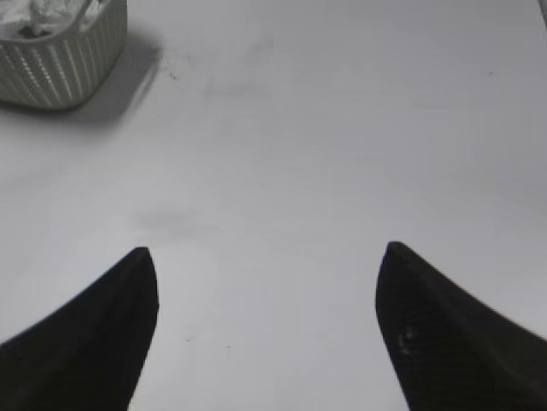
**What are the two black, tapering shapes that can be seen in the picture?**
The gripper's fingers

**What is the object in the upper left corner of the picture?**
A grey basket

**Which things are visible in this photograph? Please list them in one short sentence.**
The photograph shows a grey basket with something inside it, a pale surface, and two dark gripper fingers.

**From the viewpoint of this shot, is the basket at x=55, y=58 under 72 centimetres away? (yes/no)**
yes

